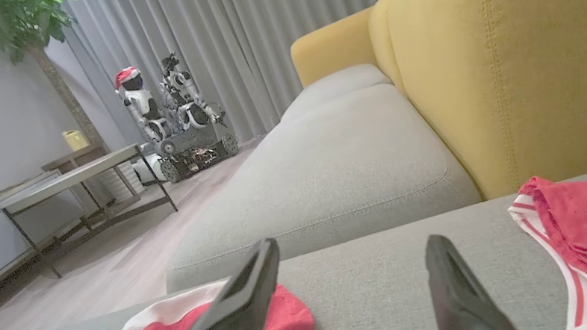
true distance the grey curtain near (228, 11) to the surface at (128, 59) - 3.5 feet
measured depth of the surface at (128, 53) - 12.7 feet
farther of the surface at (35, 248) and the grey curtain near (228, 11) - the grey curtain near (228, 11)
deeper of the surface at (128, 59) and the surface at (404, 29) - the surface at (128, 59)
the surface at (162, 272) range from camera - 5.1 feet
